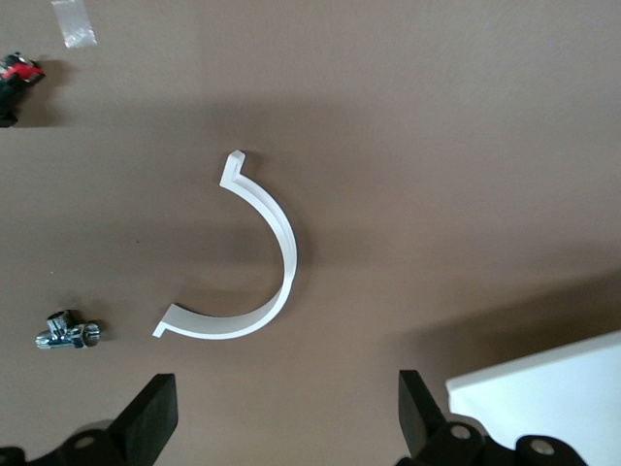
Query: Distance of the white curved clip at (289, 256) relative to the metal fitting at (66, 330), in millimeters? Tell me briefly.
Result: About 246 mm, straight-line.
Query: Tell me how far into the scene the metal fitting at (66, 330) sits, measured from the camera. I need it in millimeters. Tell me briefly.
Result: Maybe 371 mm.
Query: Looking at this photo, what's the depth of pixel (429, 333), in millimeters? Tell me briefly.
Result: 351 mm or so.
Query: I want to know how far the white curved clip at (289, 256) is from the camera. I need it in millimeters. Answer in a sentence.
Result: I'd say 313 mm.
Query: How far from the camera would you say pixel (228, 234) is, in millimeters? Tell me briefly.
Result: 330 mm from the camera.
